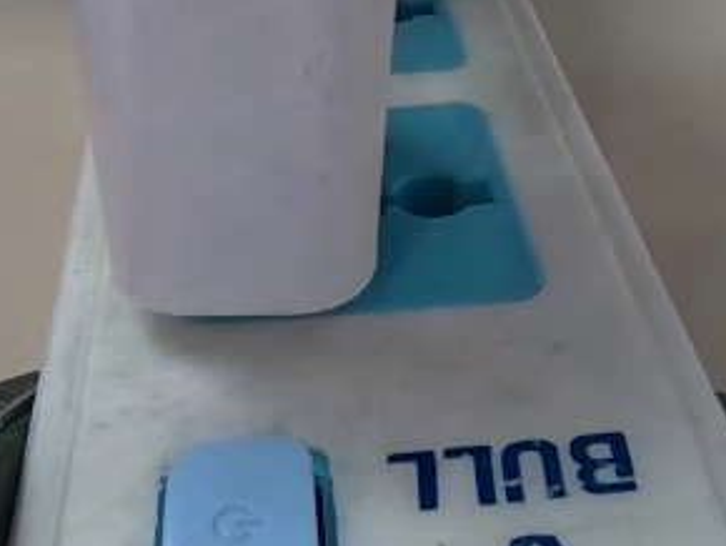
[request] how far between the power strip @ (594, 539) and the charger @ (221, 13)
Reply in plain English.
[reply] Measured point to point, the power strip @ (594, 539) and the charger @ (221, 13) are 46 millimetres apart.
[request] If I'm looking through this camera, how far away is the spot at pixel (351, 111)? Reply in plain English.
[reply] Measured from the camera, the spot at pixel (351, 111) is 76 millimetres away.
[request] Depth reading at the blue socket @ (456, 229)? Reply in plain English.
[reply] The camera depth at the blue socket @ (456, 229) is 95 millimetres.
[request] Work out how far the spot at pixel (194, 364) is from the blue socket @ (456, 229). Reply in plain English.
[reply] The spot at pixel (194, 364) and the blue socket @ (456, 229) are 29 millimetres apart.
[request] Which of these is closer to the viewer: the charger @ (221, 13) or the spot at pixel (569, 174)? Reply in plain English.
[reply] From the camera's viewpoint, the closer of the charger @ (221, 13) and the spot at pixel (569, 174) is the charger @ (221, 13).
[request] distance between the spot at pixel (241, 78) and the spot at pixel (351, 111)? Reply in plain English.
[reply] The 3D distance between the spot at pixel (241, 78) and the spot at pixel (351, 111) comes to 9 millimetres.
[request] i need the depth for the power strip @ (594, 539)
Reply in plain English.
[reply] The distance between the camera and the power strip @ (594, 539) comes out to 70 millimetres.
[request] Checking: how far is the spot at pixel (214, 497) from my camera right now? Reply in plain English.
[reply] The depth of the spot at pixel (214, 497) is 70 millimetres.
